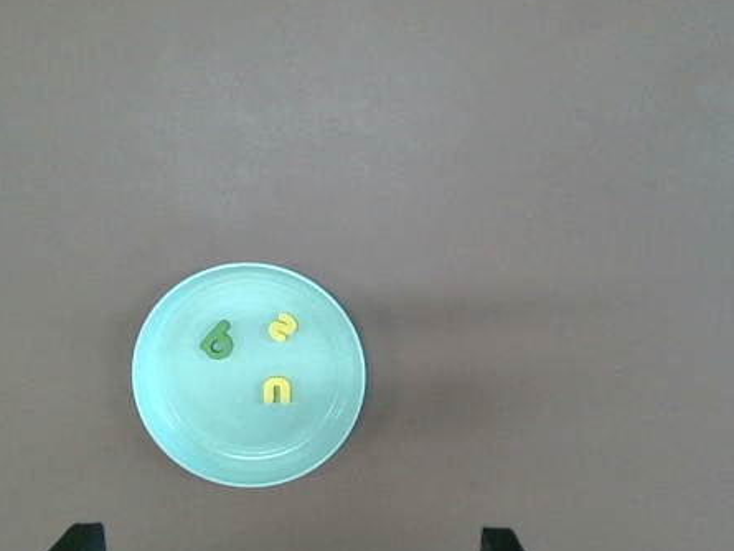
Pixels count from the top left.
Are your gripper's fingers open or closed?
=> Open, with nothing between the tips
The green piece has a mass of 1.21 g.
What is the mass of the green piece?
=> 1.21 g
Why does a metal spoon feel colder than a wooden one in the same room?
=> Metal conducts heat away from your hand faster than wood does.
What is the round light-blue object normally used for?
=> Serving or holding food
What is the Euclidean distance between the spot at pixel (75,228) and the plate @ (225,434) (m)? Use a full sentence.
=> Between the spot at pixel (75,228) and the plate @ (225,434), the distance is 0.221 metres.
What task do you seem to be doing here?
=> I seem to be picking up small letter-shaped pieces from a plate or placing them on it.
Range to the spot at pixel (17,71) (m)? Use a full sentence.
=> Seen from the camera, the spot at pixel (17,71) lies at a depth of 0.521 metres.
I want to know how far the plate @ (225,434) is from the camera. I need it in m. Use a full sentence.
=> The camera sees the plate @ (225,434) at a depth of 0.562 metres.
